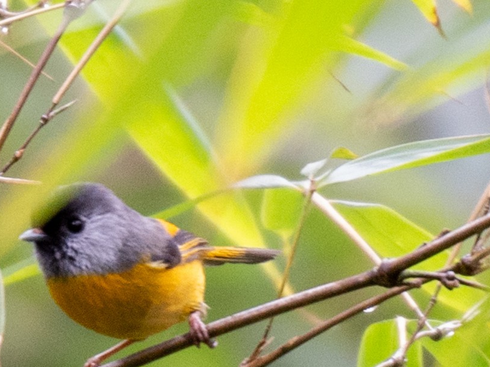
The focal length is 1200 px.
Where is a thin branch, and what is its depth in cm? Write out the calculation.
Position in the image: (358, 241)
Endpoints: (315, 192), (423, 317)
Span in the image = sqrt((423 - 315)^2 + (317 - 192)^2) = 165 px
Actual span ≈ 5.1 cm
Distance from the camera = focal length * actual span / span in the image = 1200 * 5.1 / 165 = 37.1 cm
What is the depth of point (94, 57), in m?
0.368
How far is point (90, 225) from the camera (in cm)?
49.4
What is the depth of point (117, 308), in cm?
46.9
